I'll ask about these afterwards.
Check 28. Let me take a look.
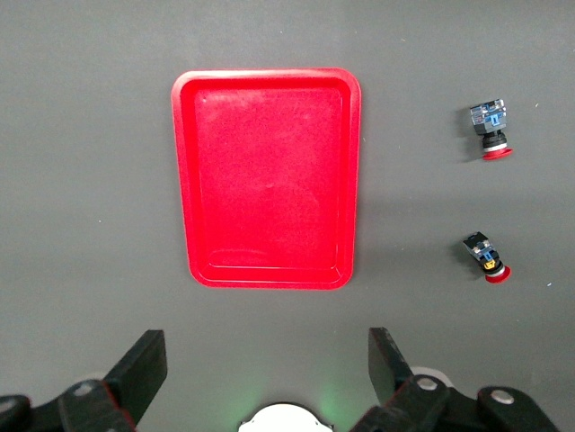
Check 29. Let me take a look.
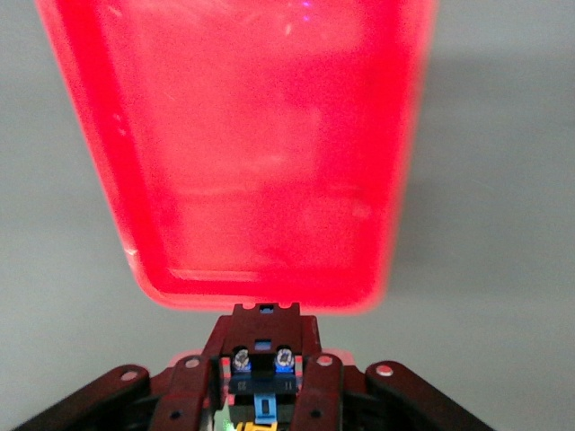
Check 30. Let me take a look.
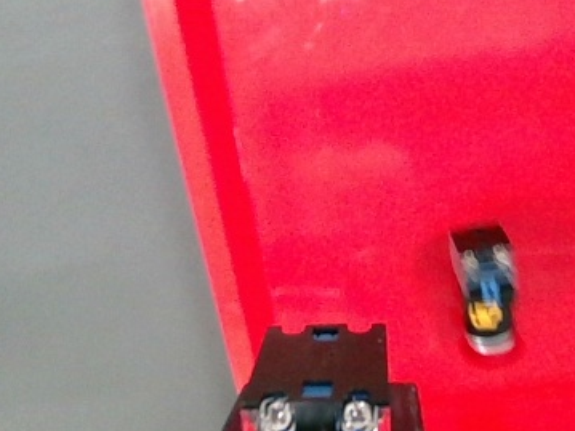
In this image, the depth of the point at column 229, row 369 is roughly 0.402 meters.
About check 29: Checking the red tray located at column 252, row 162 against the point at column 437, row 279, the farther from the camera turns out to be the point at column 437, row 279.
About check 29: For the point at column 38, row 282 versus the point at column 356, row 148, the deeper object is the point at column 38, row 282.
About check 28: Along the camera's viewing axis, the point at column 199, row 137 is 0.525 meters out.
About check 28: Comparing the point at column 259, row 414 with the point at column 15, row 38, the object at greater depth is the point at column 259, row 414.
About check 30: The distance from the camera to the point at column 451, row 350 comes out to 0.383 meters.
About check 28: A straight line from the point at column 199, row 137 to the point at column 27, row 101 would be 0.268 meters long.
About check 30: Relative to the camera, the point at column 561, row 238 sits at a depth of 0.347 meters.
